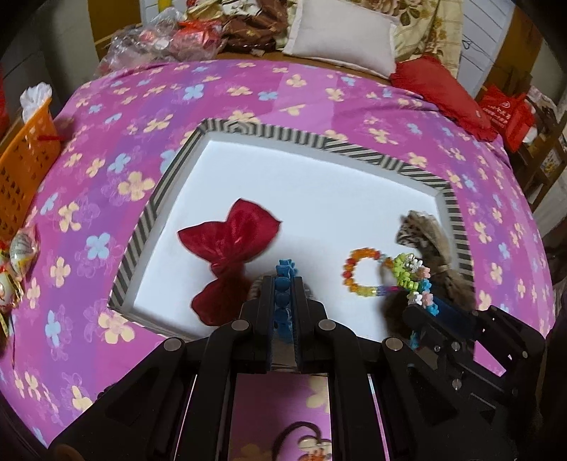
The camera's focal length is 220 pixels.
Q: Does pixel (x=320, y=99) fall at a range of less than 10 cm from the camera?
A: No
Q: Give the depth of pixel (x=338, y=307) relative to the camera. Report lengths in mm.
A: It's about 178 mm away.
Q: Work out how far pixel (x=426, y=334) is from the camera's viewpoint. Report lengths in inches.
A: That's 4.4 in.
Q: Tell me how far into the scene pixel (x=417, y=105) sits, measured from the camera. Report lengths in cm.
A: Roughly 37.4 cm.
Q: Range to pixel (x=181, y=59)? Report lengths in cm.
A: I'd say 46.5 cm.
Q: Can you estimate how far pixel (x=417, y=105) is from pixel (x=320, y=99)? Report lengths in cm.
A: They're about 26.1 cm apart.
